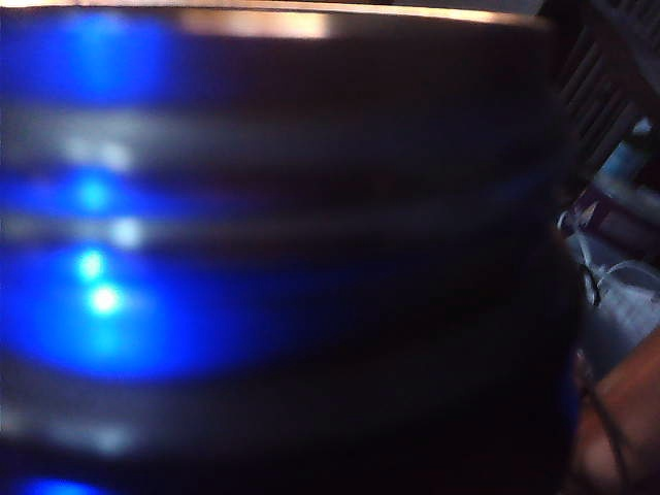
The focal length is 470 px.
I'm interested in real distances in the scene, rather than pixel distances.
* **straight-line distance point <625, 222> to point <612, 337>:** 307mm
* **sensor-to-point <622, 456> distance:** 285mm
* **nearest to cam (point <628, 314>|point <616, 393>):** point <616, 393>
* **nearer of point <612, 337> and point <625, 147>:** point <612, 337>
